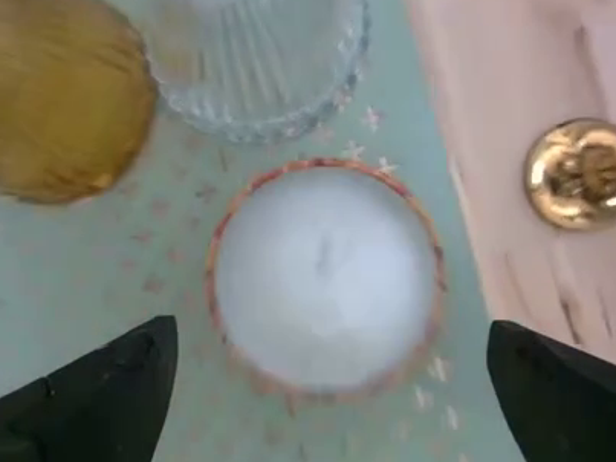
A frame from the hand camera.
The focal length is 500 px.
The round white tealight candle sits 1.9 cm from the gripper's fingertips.
